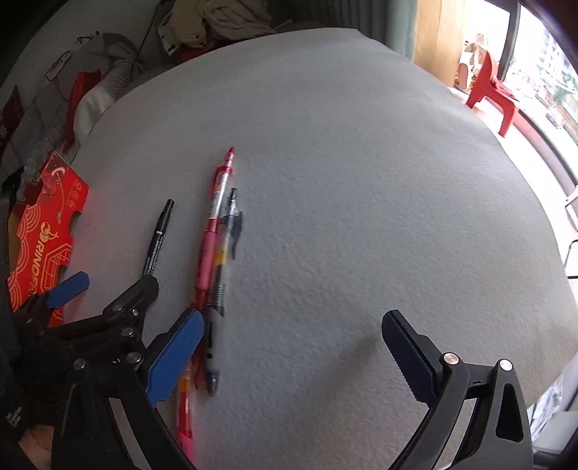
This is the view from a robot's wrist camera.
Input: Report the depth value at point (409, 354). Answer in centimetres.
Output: 7.3 centimetres.
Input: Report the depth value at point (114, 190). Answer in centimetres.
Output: 18.5 centimetres.
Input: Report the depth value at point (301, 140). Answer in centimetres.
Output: 16.4 centimetres.
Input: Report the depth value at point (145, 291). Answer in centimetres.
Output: 11.5 centimetres.
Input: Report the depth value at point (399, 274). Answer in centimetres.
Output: 11.2 centimetres.
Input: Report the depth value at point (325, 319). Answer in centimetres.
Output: 10.8 centimetres.
